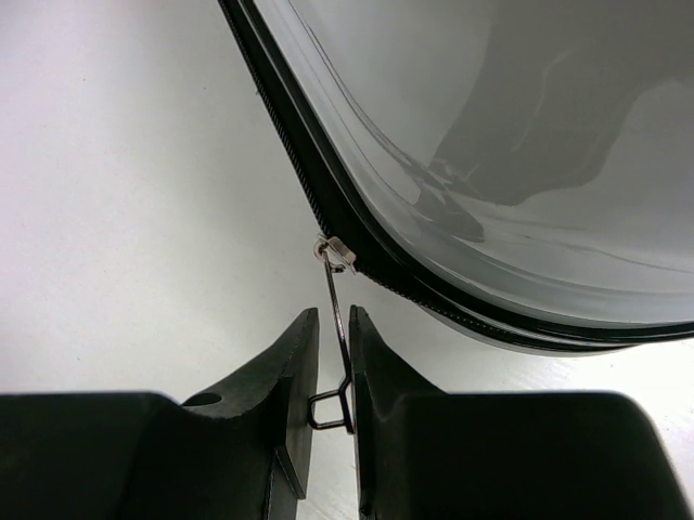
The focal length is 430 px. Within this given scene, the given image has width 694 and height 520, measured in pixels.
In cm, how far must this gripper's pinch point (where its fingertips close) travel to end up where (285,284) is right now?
10.1

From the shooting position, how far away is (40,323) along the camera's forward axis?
263mm

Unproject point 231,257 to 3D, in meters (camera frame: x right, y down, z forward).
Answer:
(-0.070, -0.004, 0.254)

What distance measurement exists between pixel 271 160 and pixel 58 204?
150mm

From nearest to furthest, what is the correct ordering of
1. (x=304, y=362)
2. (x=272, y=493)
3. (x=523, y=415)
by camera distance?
(x=523, y=415) → (x=272, y=493) → (x=304, y=362)

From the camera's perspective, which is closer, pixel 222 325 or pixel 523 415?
pixel 523 415

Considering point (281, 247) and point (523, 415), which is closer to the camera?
point (523, 415)

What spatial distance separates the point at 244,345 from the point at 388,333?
0.264 ft

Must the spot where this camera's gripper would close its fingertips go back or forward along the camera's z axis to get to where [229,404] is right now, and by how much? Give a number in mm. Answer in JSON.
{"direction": "back", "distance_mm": 79}

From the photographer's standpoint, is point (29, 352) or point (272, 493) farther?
point (29, 352)

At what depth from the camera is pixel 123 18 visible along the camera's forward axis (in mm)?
320

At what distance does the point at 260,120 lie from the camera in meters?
0.275

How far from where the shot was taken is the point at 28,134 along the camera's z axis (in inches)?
12.02

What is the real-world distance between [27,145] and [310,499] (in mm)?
306

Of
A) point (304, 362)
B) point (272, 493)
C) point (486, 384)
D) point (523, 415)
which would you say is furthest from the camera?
point (486, 384)

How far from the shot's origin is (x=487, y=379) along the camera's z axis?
0.215 metres

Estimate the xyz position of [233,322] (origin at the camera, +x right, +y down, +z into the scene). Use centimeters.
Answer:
(-6.5, 3.4, 24.3)

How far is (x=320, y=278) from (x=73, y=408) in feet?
0.685

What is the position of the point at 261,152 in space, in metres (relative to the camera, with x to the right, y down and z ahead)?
(-0.055, -0.070, 0.269)

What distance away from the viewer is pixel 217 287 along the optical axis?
250mm

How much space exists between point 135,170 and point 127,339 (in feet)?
0.365

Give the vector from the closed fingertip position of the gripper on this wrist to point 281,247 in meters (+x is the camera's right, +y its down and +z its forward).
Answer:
(-0.034, -0.028, 0.102)

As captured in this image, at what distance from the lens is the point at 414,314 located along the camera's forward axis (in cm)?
22.9

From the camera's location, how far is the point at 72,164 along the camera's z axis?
29.2 centimetres

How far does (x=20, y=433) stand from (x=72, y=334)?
268mm

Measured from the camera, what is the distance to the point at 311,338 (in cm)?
12.0

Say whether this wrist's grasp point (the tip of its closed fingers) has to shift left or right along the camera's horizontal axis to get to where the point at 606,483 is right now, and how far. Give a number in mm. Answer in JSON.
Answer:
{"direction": "right", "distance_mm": 23}
